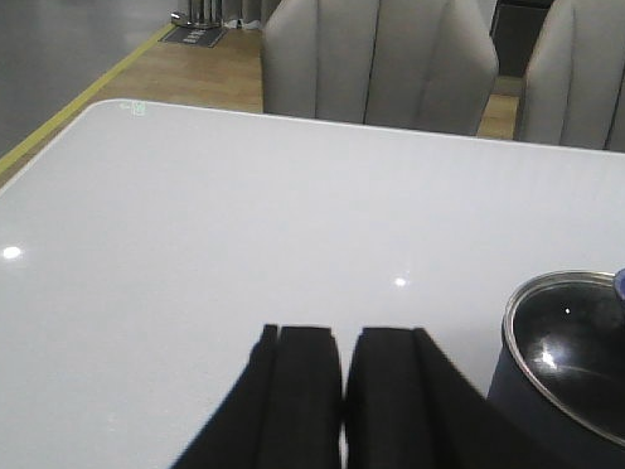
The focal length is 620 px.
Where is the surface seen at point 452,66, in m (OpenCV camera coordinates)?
(0.282, -0.338, 1.225)

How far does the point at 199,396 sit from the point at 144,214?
256 mm

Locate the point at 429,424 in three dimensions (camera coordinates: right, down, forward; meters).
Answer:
(0.016, 0.026, 0.085)

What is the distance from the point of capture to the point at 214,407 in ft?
1.457

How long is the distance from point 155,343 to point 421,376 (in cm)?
42.8

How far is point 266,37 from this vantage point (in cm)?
119.0

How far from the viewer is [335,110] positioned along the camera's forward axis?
132.6 centimetres

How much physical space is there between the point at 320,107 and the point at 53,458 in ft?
3.334

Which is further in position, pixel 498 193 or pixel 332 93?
pixel 332 93

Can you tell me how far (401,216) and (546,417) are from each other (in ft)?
1.172

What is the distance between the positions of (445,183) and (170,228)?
0.342m

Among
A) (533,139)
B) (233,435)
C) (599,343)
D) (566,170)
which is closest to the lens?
(233,435)

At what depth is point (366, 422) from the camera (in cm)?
8.5

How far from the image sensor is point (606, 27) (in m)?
1.223

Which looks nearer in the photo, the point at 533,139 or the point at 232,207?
the point at 232,207

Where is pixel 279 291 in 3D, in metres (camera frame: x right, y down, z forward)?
(-0.030, 0.052, 0.559)

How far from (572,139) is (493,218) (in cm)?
71.2

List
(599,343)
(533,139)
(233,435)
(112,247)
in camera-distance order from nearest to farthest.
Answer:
(233,435) → (599,343) → (112,247) → (533,139)

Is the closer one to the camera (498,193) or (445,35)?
(498,193)

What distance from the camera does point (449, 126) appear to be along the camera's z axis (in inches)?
49.61

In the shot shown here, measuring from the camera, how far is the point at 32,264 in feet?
1.860

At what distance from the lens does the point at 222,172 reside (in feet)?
2.430

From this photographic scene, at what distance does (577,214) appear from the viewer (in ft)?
2.379
